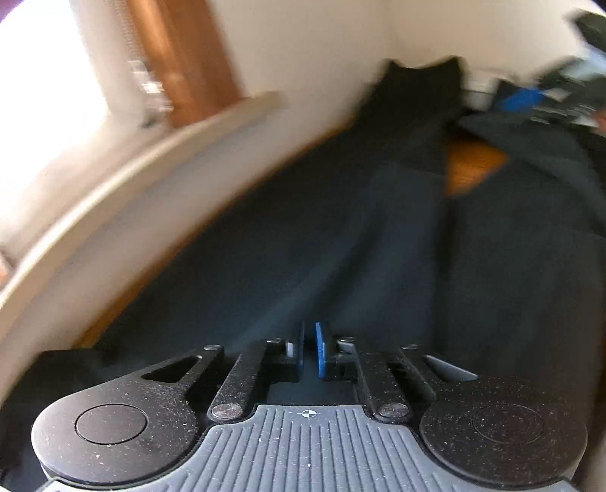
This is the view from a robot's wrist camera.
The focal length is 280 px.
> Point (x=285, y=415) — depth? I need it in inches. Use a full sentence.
From where the picture was taken, point (x=285, y=415) is about 2.3 in away.
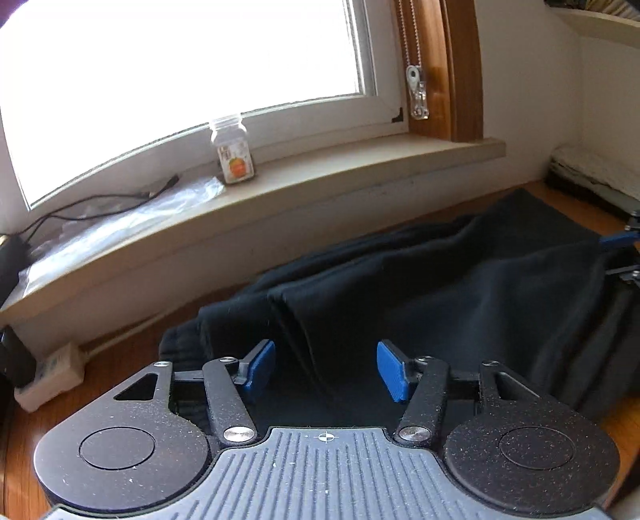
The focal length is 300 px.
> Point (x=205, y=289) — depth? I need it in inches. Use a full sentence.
From where the picture was taken, point (x=205, y=289) is about 13.0 in away.
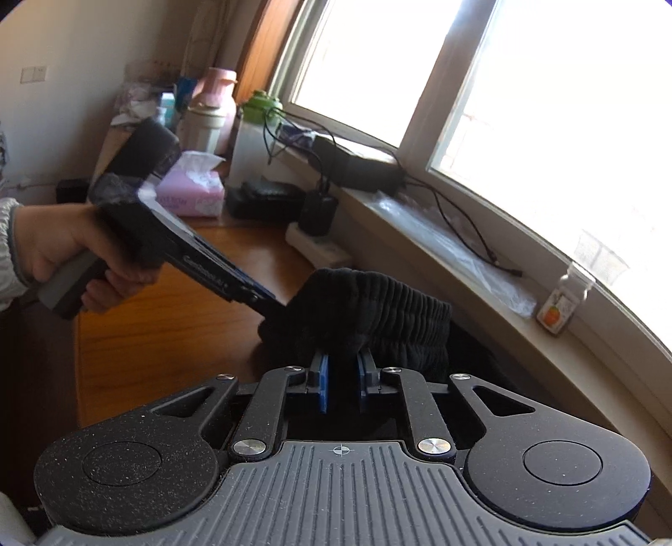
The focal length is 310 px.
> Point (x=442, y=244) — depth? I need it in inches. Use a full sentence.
From where the picture was taken, point (x=442, y=244) is about 15.0 in away.
